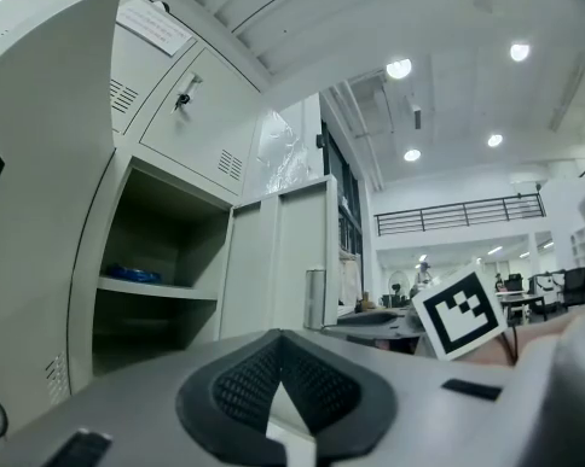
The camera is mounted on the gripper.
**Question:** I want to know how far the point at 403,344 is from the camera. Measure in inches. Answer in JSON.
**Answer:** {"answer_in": 5.9}

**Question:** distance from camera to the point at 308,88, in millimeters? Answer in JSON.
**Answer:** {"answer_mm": 1229}

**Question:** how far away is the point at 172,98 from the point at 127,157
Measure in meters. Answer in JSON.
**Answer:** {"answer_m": 0.183}

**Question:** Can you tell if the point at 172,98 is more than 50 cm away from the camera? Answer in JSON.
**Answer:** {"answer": false}

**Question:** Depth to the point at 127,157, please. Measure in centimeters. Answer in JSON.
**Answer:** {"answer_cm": 22.8}

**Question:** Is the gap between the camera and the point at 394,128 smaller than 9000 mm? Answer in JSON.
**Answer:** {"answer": true}

